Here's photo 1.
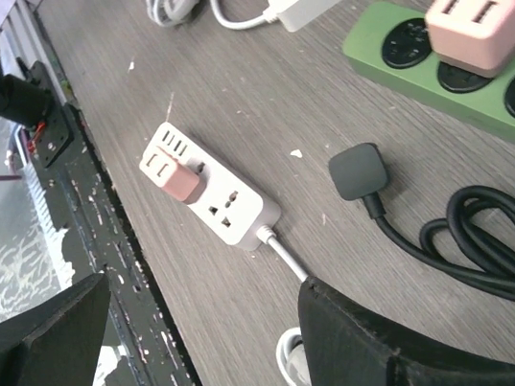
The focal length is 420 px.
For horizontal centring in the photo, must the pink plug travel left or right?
Left.
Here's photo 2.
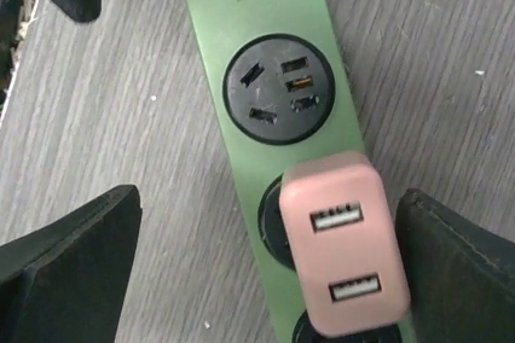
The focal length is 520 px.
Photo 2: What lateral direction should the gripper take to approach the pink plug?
Right.
